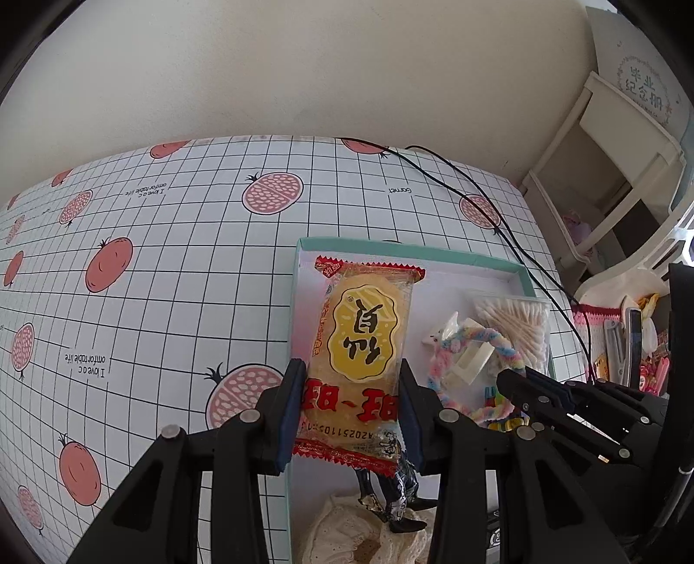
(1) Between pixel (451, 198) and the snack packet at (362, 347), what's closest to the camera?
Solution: The snack packet at (362, 347)
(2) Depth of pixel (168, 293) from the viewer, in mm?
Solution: 198 mm
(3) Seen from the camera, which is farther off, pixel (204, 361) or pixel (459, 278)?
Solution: Pixel (459, 278)
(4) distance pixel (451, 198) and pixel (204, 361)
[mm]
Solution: 323 mm
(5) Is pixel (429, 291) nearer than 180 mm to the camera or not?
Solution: No
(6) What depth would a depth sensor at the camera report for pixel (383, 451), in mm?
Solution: 87 mm
